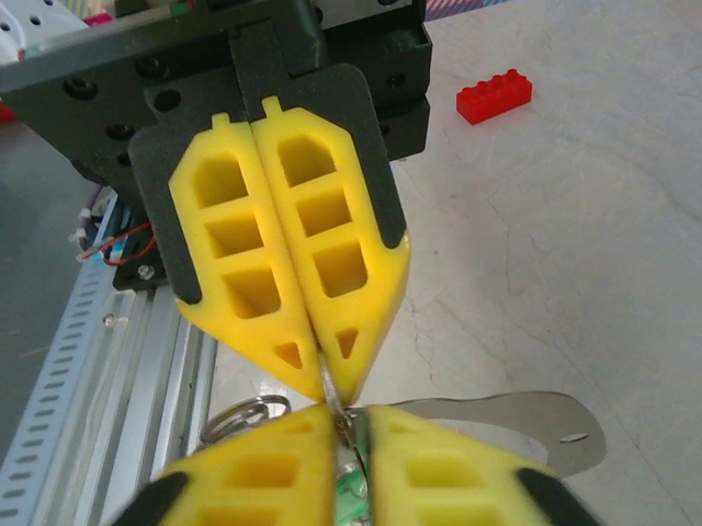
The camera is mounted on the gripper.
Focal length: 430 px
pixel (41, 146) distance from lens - 23 in
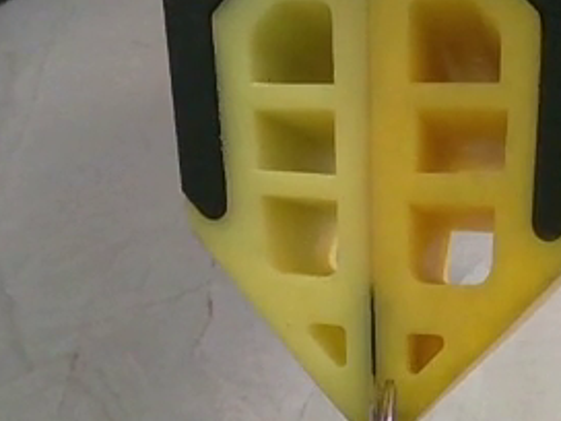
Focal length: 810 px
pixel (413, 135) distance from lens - 4 in
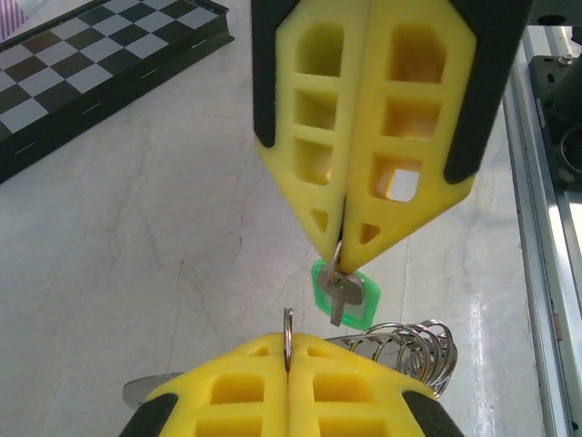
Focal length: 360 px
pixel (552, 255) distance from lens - 11 in
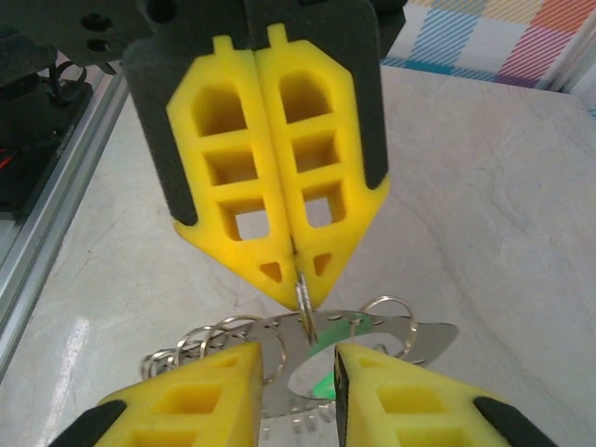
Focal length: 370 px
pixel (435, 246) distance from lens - 15 in
